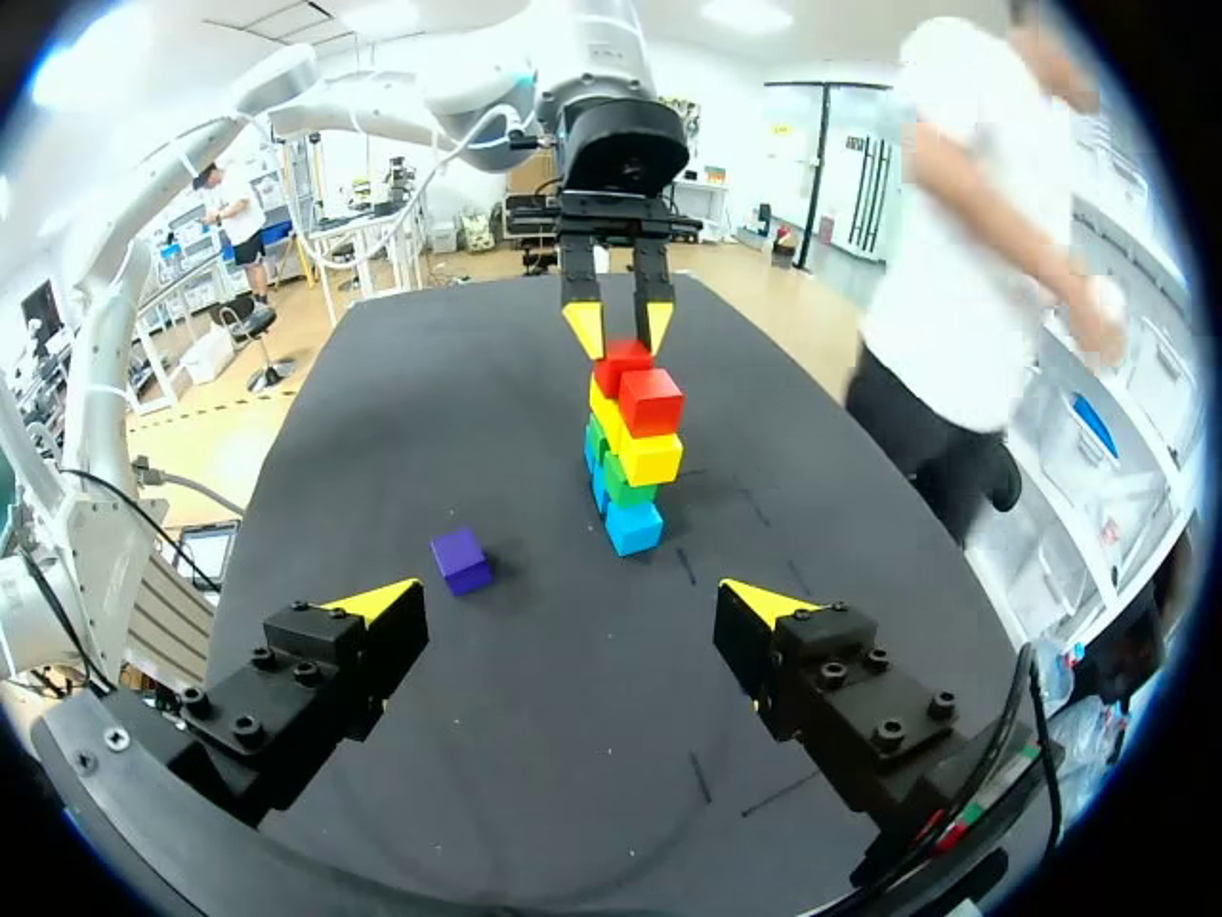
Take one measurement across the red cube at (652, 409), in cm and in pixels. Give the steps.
Real span: about 4.1 cm
Opposite edges: (652, 369), (652, 436)
Span in the image = 436 - 369 = 67 px
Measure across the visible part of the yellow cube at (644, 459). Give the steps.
Real span: about 3.6 cm
Opposite edges: (619, 457), (678, 462)
Span in the image = sqrt((678 - 619)^2 + (462 - 457)^2) = 59 px
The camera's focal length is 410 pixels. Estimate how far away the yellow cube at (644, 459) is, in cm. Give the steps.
Depth = focal length * real span / span in the image = 410 * 3.6 / 59 = 25.0 cm
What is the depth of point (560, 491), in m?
0.33
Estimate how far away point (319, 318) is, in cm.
241.1
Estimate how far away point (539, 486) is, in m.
0.33
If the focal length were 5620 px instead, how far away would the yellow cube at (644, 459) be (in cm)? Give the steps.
Depth = focal length * real span / span in the image = 5620 * 3.6 / 59 = 342.9 cm
